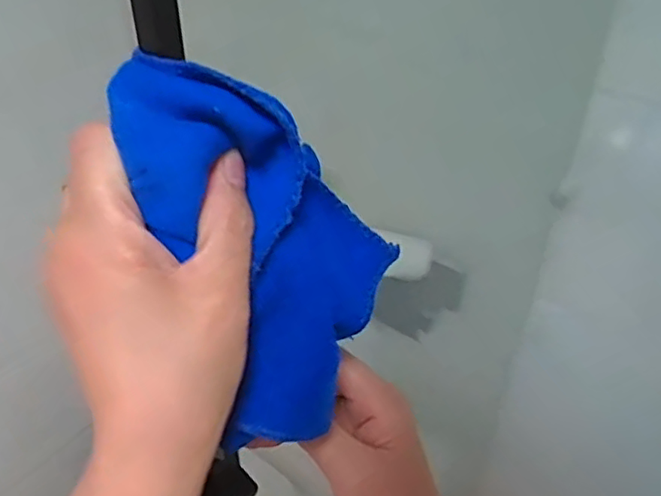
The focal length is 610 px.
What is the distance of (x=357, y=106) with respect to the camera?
2.680 feet

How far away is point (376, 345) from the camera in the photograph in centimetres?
93.5

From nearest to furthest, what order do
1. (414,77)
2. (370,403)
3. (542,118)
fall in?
1. (370,403)
2. (542,118)
3. (414,77)

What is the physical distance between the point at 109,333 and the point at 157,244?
0.107ft

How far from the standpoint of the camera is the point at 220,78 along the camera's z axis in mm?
194

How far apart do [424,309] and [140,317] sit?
735 millimetres

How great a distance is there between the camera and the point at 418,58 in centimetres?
72.8

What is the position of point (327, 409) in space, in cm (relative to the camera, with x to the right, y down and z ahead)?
(-0.1, 6.7, 25.1)

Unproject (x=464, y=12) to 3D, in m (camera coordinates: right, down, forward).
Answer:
(0.144, -0.254, 0.653)

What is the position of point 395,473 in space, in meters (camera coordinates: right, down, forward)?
(0.032, 0.111, 0.298)

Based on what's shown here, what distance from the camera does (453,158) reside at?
784 mm

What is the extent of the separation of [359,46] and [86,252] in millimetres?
645

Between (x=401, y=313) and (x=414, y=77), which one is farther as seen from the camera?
(x=401, y=313)

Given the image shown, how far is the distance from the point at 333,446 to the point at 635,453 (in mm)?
618

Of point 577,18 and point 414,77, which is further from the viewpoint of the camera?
point 414,77

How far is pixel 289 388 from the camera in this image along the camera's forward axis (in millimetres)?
246

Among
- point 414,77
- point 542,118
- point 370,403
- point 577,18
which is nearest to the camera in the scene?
point 370,403

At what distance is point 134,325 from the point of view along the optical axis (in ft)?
0.63

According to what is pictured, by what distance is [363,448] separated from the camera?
11.69 inches

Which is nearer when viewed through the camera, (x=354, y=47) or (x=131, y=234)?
(x=131, y=234)

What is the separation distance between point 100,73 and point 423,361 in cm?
63.5

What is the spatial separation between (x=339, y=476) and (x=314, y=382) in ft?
0.24

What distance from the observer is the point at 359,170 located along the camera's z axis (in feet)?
2.85
